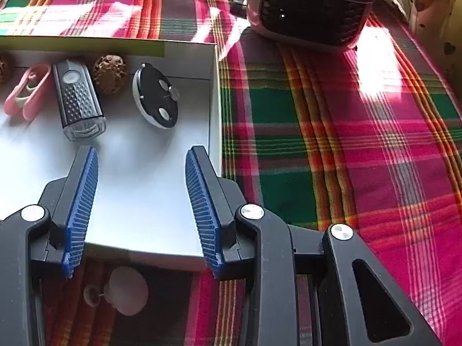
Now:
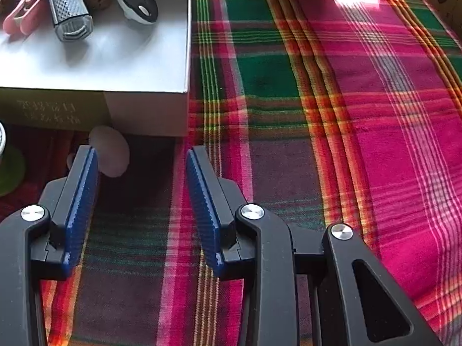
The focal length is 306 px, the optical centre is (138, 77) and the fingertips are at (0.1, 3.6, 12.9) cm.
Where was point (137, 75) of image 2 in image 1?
[157, 197]
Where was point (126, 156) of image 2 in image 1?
[144, 295]
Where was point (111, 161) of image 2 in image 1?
[128, 303]
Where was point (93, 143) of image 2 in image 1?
[111, 288]
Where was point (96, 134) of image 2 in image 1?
[115, 278]
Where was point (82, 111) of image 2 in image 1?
[99, 251]
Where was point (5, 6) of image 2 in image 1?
[5, 77]
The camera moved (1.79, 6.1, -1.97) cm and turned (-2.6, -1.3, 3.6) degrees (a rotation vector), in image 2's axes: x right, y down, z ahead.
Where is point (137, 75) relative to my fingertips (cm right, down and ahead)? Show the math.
Match in image 1: (157, 197)
Lens distortion: small
Without the rotation = (157, 197) rotated by (2.6, 1.3, -3.6) degrees = (171, 180)
Shift in y = 180 - 75 = 105 px
Pixels from centre = 180 - 77 = 103 px
Depth = (focal length * move down - pixels from centre * move ahead) / shift = (306 * 6.1 - 103 * (-1.97)) / 105 = (1866.6 - (-202.91)) / 105 = 2069.51 / 105 = 19.7 cm
Right of the camera = (x - centre x) * depth / focal length = (137 - 138) * 19.7 / 306 = -0.1 cm
Down from the camera = (y - centre y) * depth / focal length = (75 - 77) * 19.7 / 306 = -0.1 cm
From the fingertips = (right, down, depth) - fingertips = (-0.1, -0.1, 19.7) - (0.1, 3.6, 12.9) = (-0.2, -3.7, 6.8) cm
Between the fingers? no
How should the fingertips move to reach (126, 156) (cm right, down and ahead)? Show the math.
Match in image 1: (144, 295)
Lens distortion: too large to triangulate
Depth: about 14.1 cm
Right of the camera = (x - centre x) * depth / focal length = (126 - 138) * 14.1 / 306 = -0.6 cm
Down from the camera = (y - centre y) * depth / focal length = (156 - 77) * 14.1 / 306 = 3.6 cm
From the fingertips = (right, down, depth) - fingertips = (-0.6, 3.6, 14.1) - (0.1, 3.6, 12.9) = (-0.7, 0.0, 1.2) cm
Between the fingers? maybe
